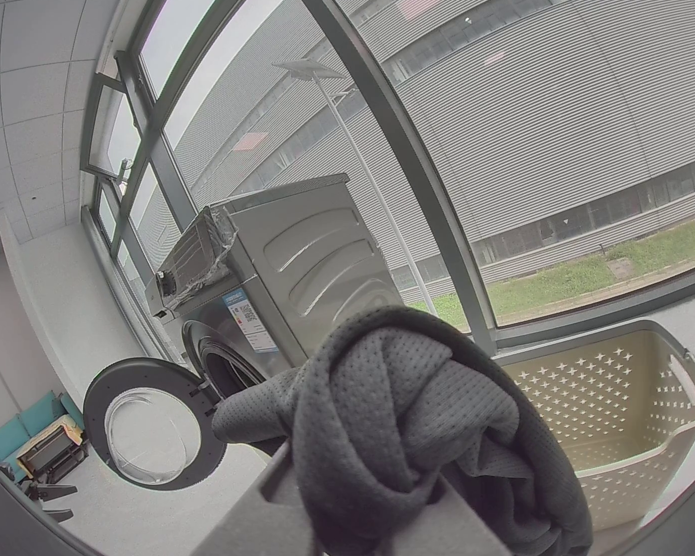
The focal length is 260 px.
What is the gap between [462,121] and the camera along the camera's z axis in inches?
28.54

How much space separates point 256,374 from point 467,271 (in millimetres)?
697

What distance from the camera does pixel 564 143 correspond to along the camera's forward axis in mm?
605

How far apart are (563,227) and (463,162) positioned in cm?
41.0

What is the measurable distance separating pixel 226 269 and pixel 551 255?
0.990m

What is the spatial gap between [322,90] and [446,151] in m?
0.509

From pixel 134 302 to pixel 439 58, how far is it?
4.315 meters

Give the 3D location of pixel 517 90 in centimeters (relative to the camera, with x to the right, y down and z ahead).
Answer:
(52.8, -57.3, 60.0)

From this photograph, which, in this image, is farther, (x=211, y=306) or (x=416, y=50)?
(x=416, y=50)

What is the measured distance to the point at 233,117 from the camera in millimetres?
1139

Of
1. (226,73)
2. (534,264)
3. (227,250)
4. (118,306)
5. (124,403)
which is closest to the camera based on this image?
(227,250)

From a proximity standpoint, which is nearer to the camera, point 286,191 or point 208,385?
point 286,191

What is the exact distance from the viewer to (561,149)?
0.619m

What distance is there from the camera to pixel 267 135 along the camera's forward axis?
1.086 m

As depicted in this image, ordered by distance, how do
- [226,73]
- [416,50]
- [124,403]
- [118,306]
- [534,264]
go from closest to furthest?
[124,403] < [416,50] < [534,264] < [226,73] < [118,306]

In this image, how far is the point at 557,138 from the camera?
0.610 meters

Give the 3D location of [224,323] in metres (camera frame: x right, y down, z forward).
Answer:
(-0.210, 0.079, 0.419)

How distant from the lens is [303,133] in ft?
3.269

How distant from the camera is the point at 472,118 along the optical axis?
706mm

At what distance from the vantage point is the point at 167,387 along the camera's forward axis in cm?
61.4

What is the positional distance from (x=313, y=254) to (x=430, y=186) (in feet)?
1.609

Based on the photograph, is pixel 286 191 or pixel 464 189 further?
pixel 464 189

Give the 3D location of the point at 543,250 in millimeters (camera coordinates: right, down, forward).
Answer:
(689, -93, 782)
